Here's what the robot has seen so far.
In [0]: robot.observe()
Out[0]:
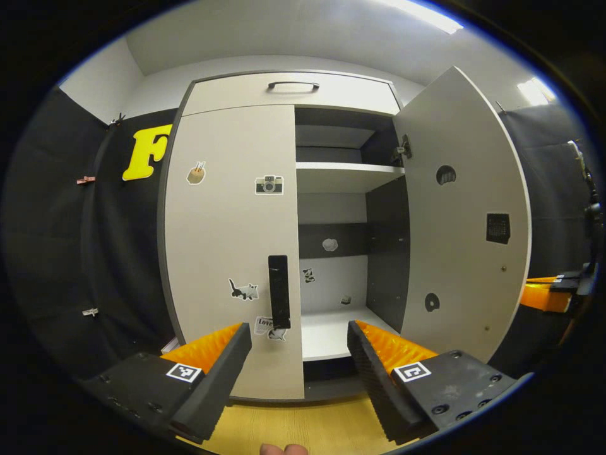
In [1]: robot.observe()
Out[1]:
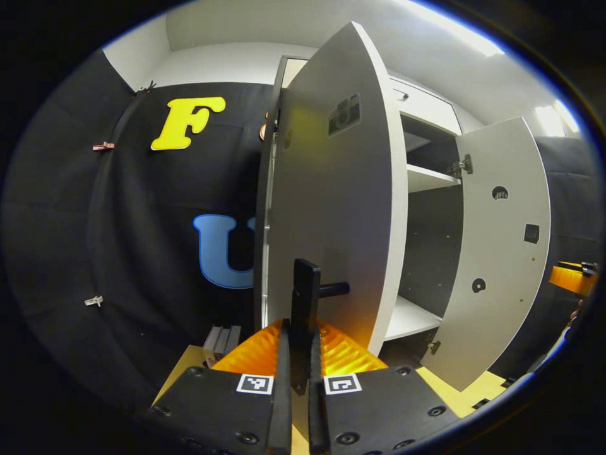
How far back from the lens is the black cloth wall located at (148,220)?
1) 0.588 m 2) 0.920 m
1)
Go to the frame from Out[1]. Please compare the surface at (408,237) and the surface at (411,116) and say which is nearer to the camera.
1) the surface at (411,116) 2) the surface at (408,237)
1)
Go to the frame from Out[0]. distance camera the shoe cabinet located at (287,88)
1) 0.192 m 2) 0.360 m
2)
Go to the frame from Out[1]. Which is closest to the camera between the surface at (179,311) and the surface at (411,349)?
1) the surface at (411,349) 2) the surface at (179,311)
1)
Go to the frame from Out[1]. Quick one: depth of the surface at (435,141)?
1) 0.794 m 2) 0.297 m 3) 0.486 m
3)
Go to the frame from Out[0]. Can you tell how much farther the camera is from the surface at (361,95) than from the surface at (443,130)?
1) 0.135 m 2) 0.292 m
1)
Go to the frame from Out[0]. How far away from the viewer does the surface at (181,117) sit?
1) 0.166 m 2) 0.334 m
2)
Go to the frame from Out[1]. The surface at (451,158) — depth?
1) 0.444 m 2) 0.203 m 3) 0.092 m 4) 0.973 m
1)
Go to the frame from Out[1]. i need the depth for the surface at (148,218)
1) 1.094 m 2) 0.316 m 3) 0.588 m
3)
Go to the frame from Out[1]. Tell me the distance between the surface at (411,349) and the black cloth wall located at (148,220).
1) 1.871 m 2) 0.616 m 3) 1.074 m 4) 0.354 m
3)
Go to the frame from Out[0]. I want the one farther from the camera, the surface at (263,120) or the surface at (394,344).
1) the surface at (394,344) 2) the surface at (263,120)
2)
